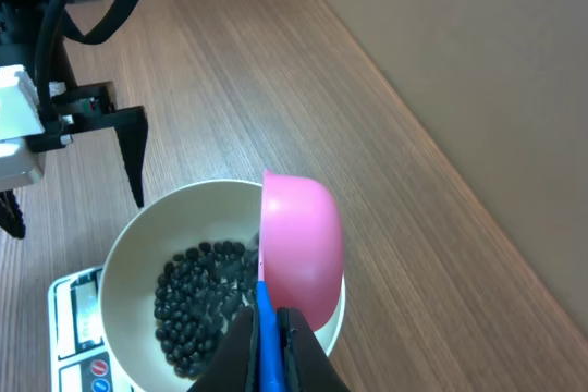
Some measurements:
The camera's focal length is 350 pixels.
As shown by the wrist cam, the gripper reaches the scale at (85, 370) in aim by moving down.
To center the pink scoop on the tool axis, the gripper moves 1 centimeter right and 0 centimeters up.
The side of the gripper that the round glossy white bowl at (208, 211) is on is the left.
